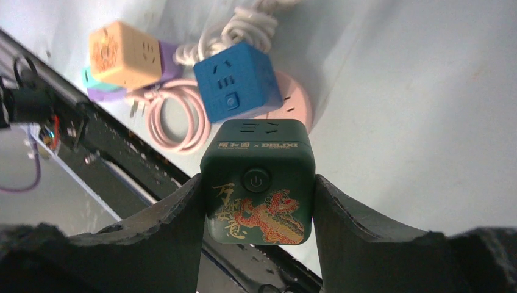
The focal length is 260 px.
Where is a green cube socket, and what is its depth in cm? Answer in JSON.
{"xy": [262, 152], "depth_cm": 12.4}
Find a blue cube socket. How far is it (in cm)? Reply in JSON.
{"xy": [238, 82], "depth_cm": 23.0}
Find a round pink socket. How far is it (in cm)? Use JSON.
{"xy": [295, 101], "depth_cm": 27.7}
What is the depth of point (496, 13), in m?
0.227
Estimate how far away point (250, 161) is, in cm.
12.4
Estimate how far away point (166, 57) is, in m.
0.338
